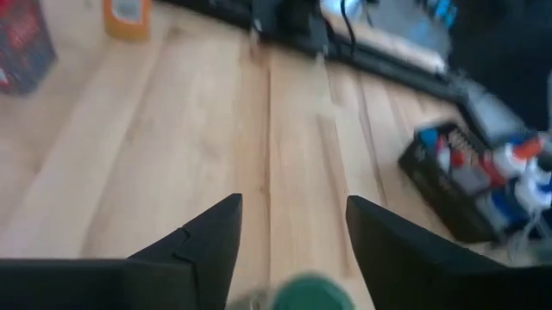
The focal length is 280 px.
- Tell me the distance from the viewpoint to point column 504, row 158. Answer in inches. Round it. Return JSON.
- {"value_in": 12}
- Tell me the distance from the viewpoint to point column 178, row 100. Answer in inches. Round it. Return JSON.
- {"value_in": 12}
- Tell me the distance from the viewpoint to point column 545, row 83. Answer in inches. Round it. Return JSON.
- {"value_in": 8}
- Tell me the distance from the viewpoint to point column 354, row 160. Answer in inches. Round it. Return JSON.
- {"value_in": 14}
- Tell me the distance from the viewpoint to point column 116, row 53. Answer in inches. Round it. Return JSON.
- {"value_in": 12}
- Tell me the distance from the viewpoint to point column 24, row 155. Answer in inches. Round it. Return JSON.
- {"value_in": 8}
